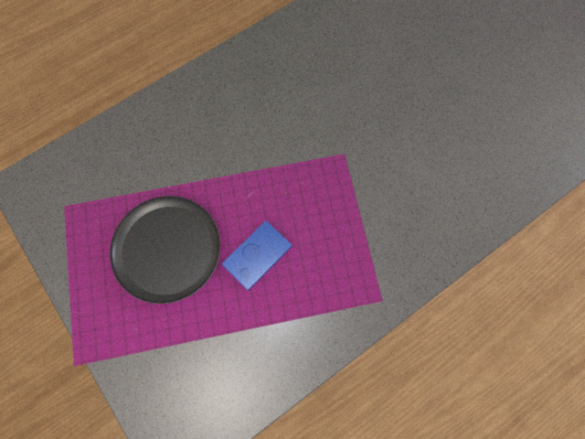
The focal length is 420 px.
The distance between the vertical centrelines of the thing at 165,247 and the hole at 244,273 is 0.124 m.
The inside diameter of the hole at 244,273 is 0.015 m.
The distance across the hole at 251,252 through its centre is 0.028 m.
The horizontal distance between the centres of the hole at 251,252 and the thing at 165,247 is 0.128 m.
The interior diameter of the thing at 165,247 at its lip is 0.161 m.
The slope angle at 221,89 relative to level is 0 deg.
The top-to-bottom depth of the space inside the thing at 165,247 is 0.011 m.
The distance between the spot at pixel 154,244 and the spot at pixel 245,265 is 0.143 m.
